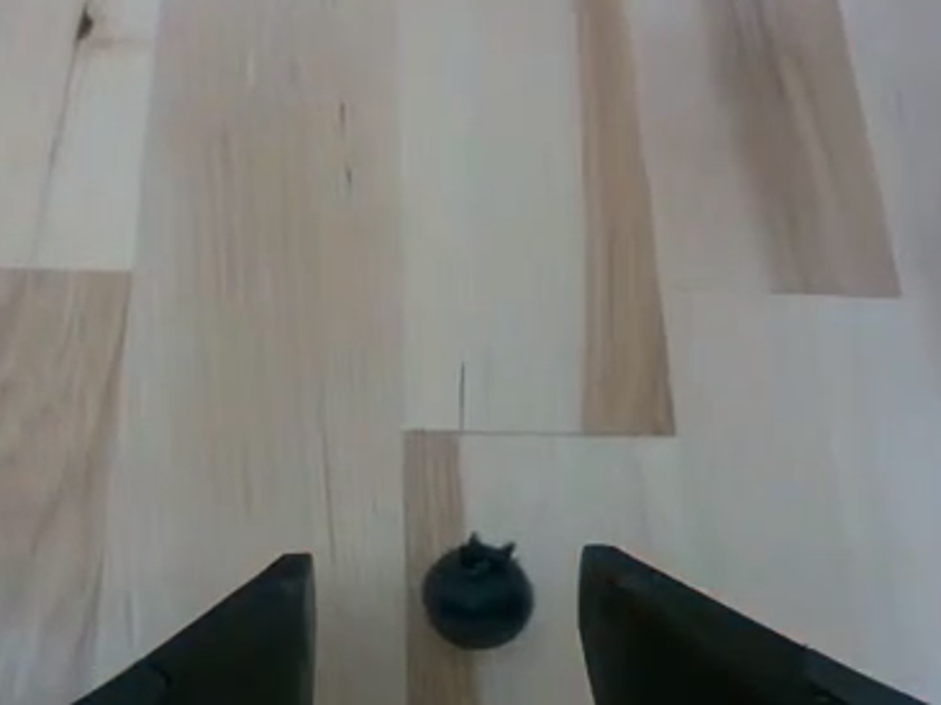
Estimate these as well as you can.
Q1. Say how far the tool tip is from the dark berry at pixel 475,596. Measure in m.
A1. 0.006 m.

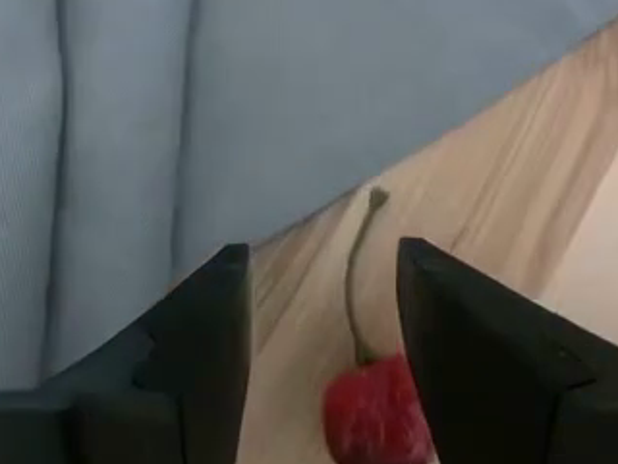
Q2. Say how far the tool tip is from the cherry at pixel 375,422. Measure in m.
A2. 0.034 m.

